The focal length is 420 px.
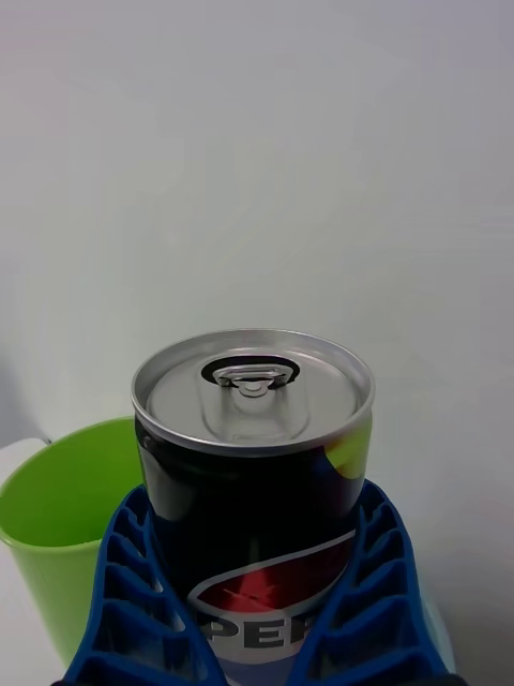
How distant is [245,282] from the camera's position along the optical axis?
0.32 metres

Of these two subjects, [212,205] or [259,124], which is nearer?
[259,124]

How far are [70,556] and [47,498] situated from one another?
4.76 inches

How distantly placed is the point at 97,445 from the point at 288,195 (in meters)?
0.29

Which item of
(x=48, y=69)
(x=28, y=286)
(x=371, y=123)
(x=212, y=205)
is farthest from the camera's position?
(x=28, y=286)

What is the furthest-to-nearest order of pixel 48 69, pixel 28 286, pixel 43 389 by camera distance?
pixel 43 389 > pixel 28 286 > pixel 48 69

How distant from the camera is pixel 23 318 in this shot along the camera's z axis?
63.2 cm

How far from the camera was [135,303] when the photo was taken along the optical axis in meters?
0.42

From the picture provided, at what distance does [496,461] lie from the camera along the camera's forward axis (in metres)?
0.27

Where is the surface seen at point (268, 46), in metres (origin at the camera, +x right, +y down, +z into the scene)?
(0.009, -0.175, 0.243)

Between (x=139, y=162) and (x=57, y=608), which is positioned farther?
(x=139, y=162)

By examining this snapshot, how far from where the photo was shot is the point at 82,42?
323mm

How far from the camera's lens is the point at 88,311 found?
1.587ft

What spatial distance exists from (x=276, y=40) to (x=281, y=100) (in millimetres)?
31

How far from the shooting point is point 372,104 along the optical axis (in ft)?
0.73

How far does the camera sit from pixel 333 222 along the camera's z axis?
0.862 ft

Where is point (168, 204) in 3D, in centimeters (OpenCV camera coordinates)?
(-6.7, -11.4, 33.8)

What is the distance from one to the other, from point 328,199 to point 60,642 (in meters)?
0.38

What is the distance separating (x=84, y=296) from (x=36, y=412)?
39.2 cm

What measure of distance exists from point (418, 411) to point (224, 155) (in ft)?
0.71

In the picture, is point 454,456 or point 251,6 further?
point 454,456

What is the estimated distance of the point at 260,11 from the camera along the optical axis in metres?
0.24

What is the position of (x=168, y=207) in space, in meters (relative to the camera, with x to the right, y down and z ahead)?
(-0.068, -0.112, 0.339)
